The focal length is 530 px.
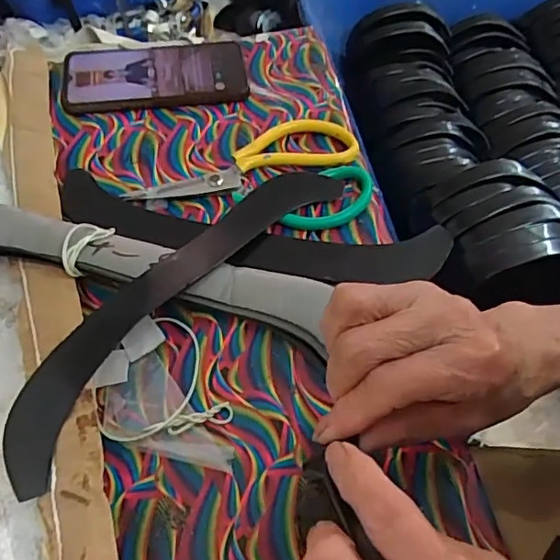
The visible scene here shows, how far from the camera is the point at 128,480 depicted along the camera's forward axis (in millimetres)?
305

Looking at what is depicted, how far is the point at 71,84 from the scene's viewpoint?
47.6 cm

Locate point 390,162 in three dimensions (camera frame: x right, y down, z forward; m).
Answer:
(0.131, -0.139, 0.630)

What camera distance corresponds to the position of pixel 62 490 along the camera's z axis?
268 mm

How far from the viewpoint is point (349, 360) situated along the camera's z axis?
227mm

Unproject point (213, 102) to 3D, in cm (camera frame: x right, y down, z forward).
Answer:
(-6.0, -16.1, 48.1)

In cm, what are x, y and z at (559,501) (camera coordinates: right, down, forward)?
(20.2, 16.0, 38.2)

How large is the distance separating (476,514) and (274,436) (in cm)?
12.0

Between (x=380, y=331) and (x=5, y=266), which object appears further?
(x=5, y=266)

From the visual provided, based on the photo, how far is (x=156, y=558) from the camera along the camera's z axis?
285 mm

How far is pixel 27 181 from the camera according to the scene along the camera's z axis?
40.1cm

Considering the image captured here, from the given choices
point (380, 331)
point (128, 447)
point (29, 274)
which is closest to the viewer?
point (380, 331)

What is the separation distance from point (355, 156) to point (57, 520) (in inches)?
12.92

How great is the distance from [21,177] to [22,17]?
1236 millimetres

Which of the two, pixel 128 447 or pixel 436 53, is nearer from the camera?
pixel 128 447

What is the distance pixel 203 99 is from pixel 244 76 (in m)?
0.04

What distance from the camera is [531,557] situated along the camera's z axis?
358 mm

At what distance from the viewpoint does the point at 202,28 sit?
5.121 feet

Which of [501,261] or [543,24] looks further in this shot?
[543,24]

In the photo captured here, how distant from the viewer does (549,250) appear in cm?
42.8

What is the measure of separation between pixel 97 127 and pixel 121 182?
73 millimetres

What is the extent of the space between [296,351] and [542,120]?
0.52 meters

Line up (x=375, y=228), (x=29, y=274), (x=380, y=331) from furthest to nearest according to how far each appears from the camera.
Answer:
(x=375, y=228), (x=29, y=274), (x=380, y=331)
